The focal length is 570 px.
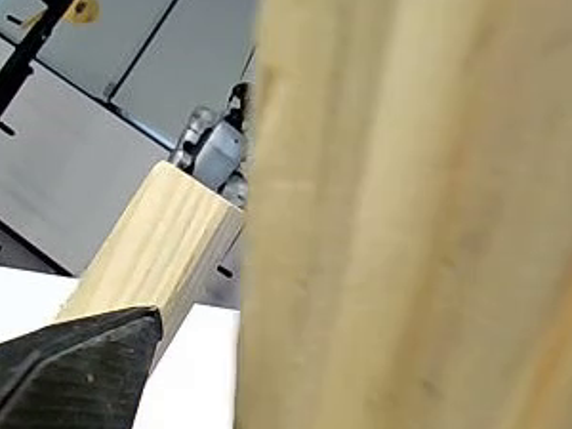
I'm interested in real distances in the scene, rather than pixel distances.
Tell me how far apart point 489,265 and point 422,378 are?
16mm

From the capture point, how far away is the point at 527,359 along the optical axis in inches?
2.31

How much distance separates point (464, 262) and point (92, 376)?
0.051 meters

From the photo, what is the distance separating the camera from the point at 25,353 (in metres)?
0.071

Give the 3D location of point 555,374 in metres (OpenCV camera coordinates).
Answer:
(0.030, 0.018, 0.059)

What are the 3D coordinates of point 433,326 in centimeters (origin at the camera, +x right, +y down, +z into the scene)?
(1.6, 1.2, 5.9)

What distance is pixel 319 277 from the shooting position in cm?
6.1

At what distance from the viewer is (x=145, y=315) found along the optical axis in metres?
0.101

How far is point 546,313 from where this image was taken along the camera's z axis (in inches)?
2.22

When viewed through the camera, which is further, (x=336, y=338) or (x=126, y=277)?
(x=126, y=277)

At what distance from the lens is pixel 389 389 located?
0.207ft

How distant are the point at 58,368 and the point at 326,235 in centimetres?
3.6

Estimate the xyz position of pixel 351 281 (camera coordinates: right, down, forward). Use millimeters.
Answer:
(7, 7, 60)

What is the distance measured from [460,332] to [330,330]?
0.046 ft

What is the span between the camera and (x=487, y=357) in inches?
2.34

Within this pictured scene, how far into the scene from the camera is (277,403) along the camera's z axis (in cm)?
6.8

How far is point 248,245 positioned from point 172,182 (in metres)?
0.171

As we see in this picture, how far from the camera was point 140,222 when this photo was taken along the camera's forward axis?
22.8 centimetres

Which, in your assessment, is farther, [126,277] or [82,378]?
[126,277]
